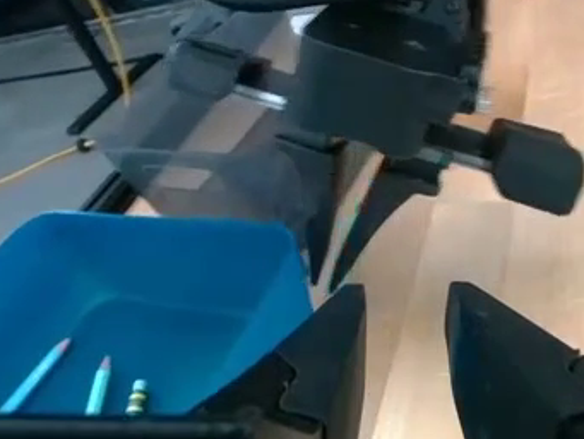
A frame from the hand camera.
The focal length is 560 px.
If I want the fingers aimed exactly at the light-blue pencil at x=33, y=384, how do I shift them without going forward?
Just 19.2 centimetres left and 13.8 centimetres down.
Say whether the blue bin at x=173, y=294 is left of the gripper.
yes
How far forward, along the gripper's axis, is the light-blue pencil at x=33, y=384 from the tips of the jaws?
About 15.7 centimetres along the axis.
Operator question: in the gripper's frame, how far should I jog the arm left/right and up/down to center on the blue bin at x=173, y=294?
Move 11.9 centimetres left and 9.8 centimetres down.
